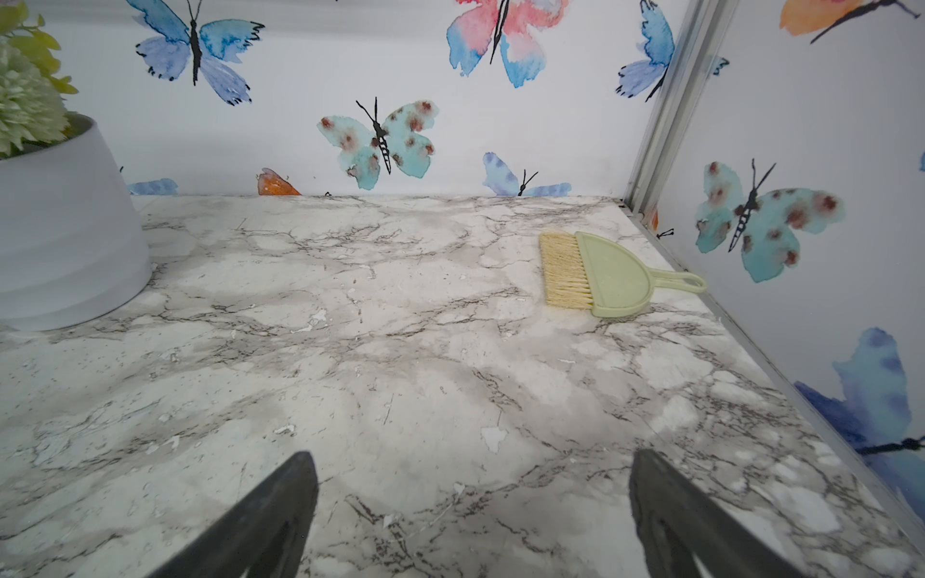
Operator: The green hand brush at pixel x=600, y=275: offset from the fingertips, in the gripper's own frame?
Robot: 5.1 in right, 1.7 in down and 8.9 in forward.
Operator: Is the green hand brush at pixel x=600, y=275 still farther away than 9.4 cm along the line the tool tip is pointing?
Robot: Yes.
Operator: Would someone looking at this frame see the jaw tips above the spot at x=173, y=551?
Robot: Yes.
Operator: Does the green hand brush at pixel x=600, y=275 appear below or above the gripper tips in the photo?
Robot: Above.
